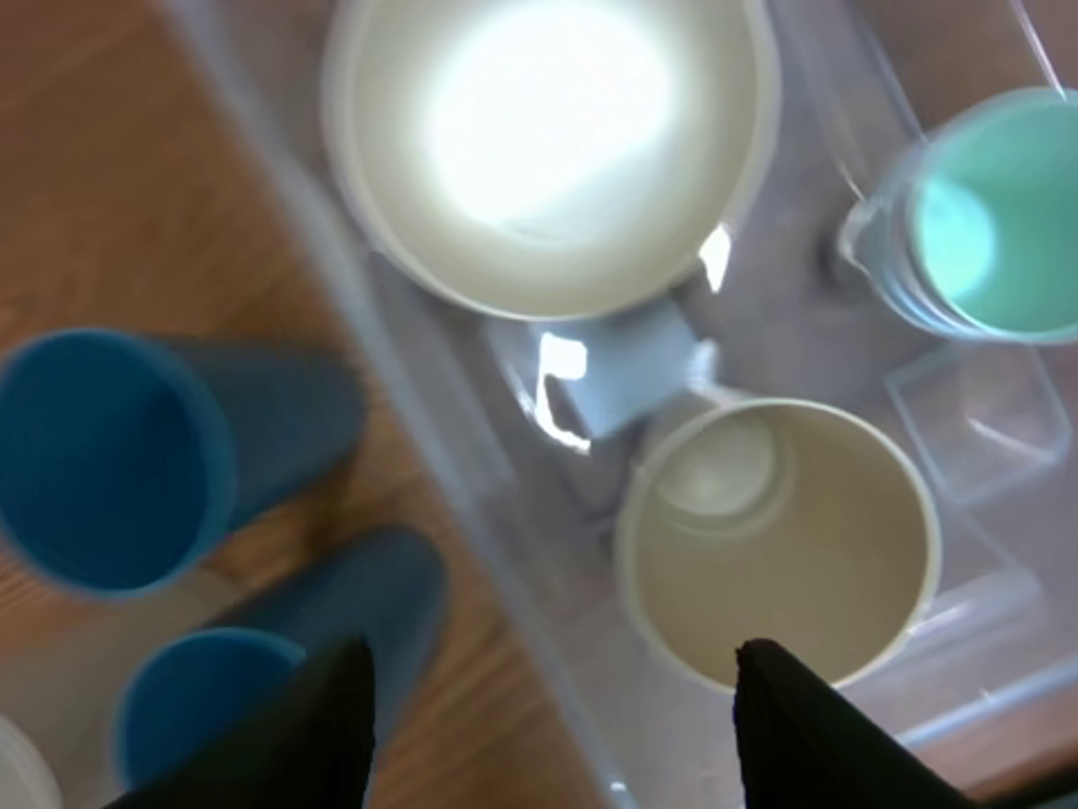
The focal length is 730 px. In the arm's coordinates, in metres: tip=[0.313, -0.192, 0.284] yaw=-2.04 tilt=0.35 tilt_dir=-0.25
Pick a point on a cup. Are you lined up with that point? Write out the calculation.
Cup: at (1009, 237)
Spot straight below the gripper: (600, 409)
Error right in the picture: about 0.166 m
Error up in the picture: about 0.082 m
Picture right, in the arm's axes = (cos(yaw), sin(yaw)) = (cos(-2.04), sin(-2.04)) = (-0.452, -0.892)
Picture up, in the arm's axes = (-sin(yaw), cos(yaw)) = (0.892, -0.452)
Move = error right * picture right + error up * picture up = 0.166 * (-0.452, -0.892) + 0.082 * (0.892, -0.452) = (-0.002, -0.185) m
New position = tip + move = (0.313, -0.192) + (-0.002, -0.185) = (0.311, -0.377) m
Length of the move = sqrt((-0.002)^2 + (-0.185)^2) = 0.185 m
Lined up (within 0.02 m)? 0.185 >= 0.02, so no
